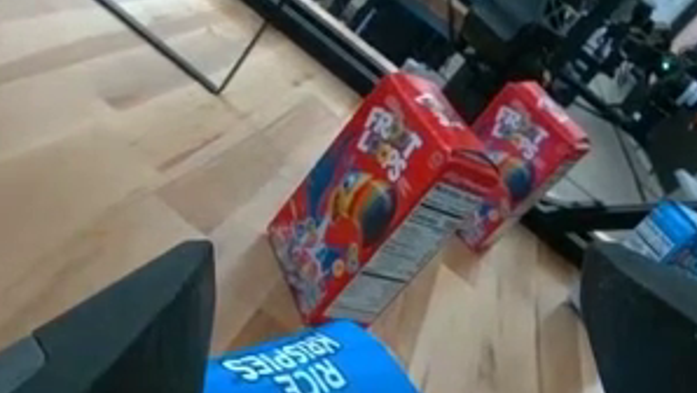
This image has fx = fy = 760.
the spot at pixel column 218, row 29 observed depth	0.652 m.
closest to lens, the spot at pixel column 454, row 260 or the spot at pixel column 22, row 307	The spot at pixel column 22, row 307.
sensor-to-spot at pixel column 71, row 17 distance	0.498 m.
